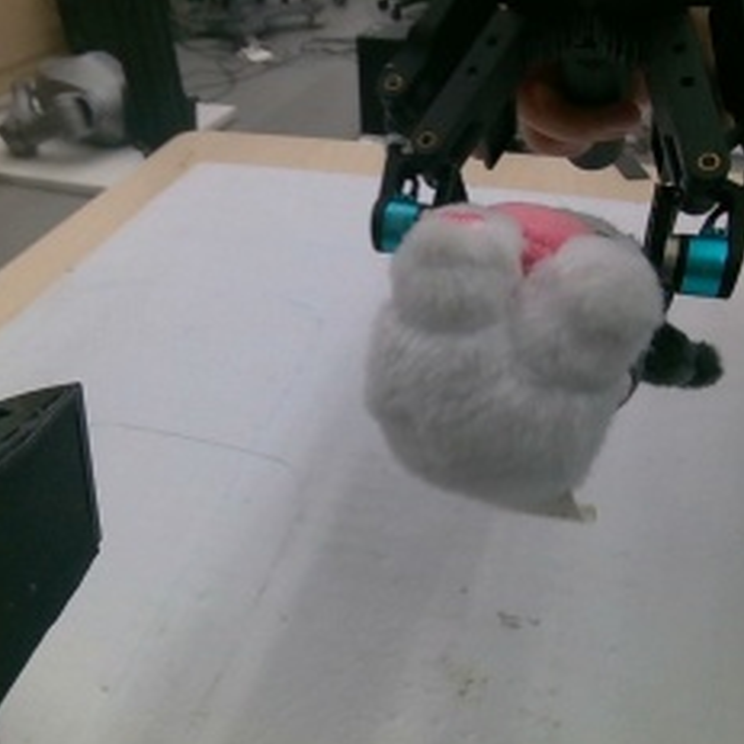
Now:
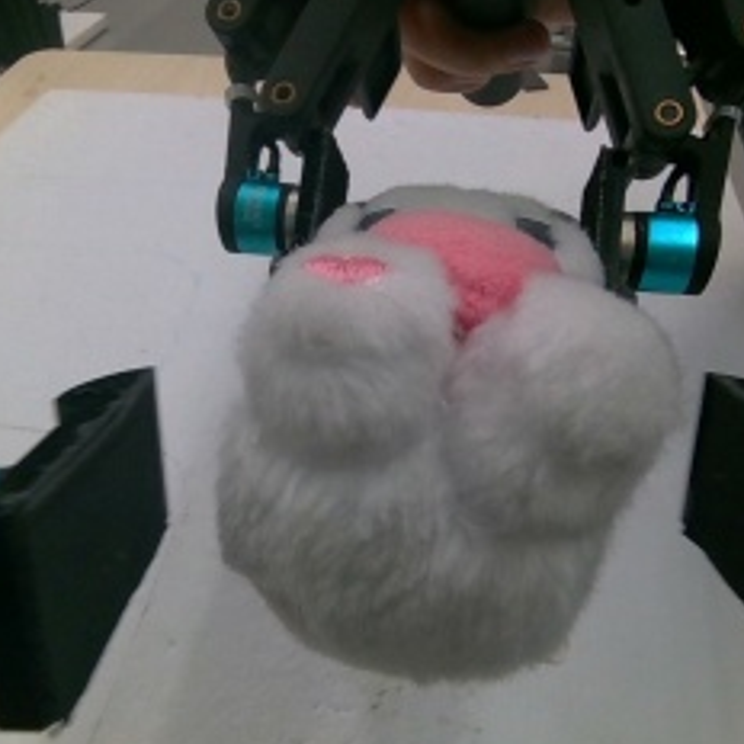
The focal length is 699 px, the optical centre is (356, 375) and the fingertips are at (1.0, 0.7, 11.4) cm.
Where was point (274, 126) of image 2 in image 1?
[417, 164]
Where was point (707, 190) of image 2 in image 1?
[738, 221]
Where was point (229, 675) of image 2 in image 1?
[332, 650]
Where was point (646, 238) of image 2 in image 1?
[686, 252]
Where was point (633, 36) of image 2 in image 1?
[685, 108]
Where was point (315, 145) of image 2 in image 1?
[445, 175]
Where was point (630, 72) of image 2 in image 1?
[682, 133]
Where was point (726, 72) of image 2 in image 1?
out of view
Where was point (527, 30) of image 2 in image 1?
[621, 108]
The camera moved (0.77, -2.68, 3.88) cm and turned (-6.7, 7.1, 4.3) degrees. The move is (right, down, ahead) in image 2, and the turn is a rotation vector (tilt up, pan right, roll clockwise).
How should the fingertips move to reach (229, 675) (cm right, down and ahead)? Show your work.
In image 1: (332, 650)
Lens distortion: small
With the camera's turn undone = (332, 650) rotated by (6.7, -7.1, -4.3) degrees = (264, 566)
Parallax in y = 566 − 675 = -109 px
Pixels from centre = 566 − 375 = 191 px
Depth = (focal length × move down − pixels from centre × move ahead) ÷ parallax = (699 × (-2.68) − 191 × 3.88) ÷ (-109) = (-1873.32 − 741.08) ÷ (-109) = -2614.4 ÷ (-109) = 24.0 cm
Right of the camera = (x − centre x) × depth ÷ focal length = (229 − 356) × 24.0 ÷ 699 = -4.4 cm
Down from the camera = (y − centre y) × depth ÷ focal length = (675 − 375) × 24.0 ÷ 699 = 10.3 cm
From the fingertips = (right, down, depth) − fingertips = (-4.4, 10.3, 24.0) − (1.0, 0.7, 11.4) = (-5.4, 9.6, 12.6) cm
If I closed now, would that point be between the fingertips? no
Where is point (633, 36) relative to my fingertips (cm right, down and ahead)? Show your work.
In image 1: (685, 108)
Lens distortion: too large to triangulate
Depth ≈ 13.0 cm
Right of the camera = (x − centre x) × depth ÷ focal length = (633 − 356) × 13.0 ÷ 699 = 5.2 cm
Down from the camera = (y − centre y) × depth ÷ focal length = (36 − 375) × 13.0 ÷ 699 = -6.3 cm
From the fingertips = (right, down, depth) − fingertips = (5.2, -6.3, 13.0) − (1.0, 0.7, 11.4) = (4.2, -7.0, 1.6) cm
If I closed now, would that point be between the fingertips? no
